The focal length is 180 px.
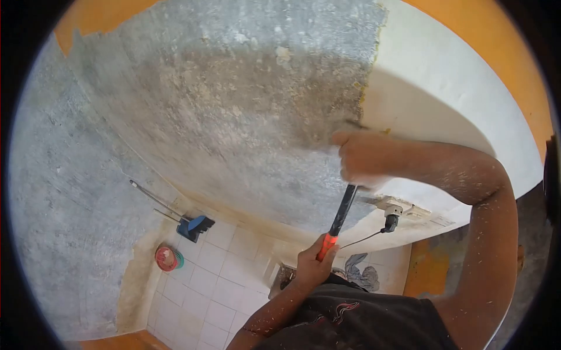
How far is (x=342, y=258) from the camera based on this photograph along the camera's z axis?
175.1 centimetres

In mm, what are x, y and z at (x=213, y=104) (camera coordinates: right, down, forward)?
(-146, -159, 330)

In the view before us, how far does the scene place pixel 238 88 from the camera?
0.895ft

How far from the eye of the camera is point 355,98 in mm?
217

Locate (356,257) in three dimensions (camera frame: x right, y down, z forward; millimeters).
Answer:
(800, 851, 1743)

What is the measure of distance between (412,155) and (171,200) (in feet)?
6.32

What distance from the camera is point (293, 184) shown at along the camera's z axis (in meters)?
0.54

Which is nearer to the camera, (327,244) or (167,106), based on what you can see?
(327,244)

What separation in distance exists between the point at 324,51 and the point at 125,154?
135.4 centimetres

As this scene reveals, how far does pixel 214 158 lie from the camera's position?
1.908ft

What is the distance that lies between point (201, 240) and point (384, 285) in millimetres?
2174

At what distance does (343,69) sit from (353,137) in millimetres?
99

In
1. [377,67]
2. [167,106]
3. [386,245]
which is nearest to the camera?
[377,67]

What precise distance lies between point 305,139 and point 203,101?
22.9cm

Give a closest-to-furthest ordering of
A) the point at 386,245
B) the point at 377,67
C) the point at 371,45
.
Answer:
the point at 371,45, the point at 377,67, the point at 386,245

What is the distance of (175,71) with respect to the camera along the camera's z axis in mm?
259

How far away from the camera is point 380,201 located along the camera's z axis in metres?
0.45

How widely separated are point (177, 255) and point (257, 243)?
2.995 ft

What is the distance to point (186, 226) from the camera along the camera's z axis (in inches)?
68.39

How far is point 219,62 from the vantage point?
228mm

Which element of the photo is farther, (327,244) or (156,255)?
(156,255)

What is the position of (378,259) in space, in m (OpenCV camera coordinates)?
(1.064, 0.890, 1.689)

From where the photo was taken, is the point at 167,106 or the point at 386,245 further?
the point at 386,245
